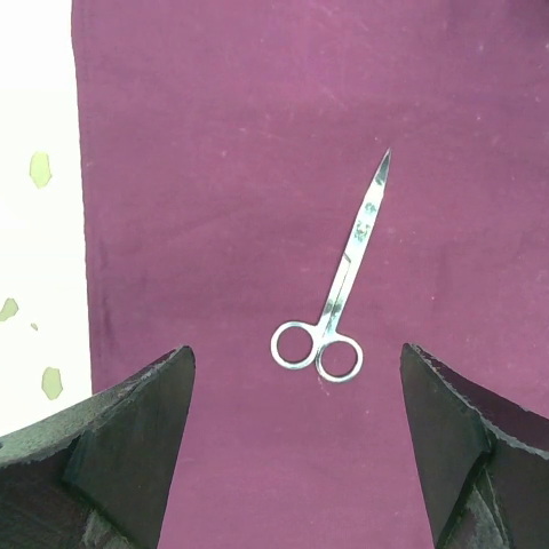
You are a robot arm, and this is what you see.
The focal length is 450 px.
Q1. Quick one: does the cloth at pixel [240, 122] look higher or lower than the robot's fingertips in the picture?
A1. higher

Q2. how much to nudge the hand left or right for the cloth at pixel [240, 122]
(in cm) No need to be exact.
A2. left: 4

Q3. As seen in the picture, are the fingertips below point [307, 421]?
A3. no

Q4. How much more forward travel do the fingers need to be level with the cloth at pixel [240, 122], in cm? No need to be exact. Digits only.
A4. 14

